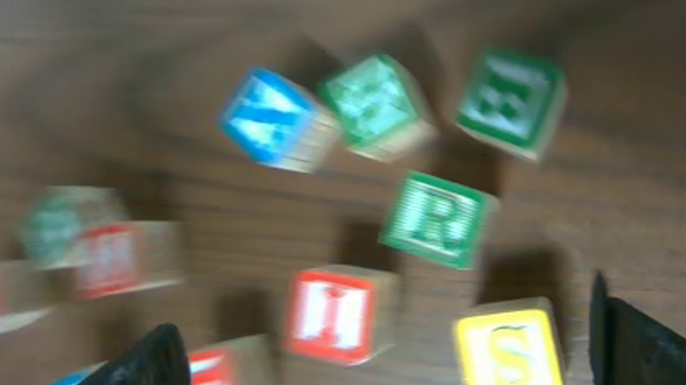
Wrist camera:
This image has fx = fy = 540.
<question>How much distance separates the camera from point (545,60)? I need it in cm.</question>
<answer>20.5 centimeters</answer>
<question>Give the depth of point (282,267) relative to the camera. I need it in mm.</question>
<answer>247 millimeters</answer>
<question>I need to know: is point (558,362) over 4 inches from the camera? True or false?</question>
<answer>True</answer>
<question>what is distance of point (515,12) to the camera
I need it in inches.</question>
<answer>8.3 inches</answer>
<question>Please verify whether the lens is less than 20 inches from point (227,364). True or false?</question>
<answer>True</answer>
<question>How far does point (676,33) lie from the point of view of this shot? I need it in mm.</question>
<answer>187 millimeters</answer>
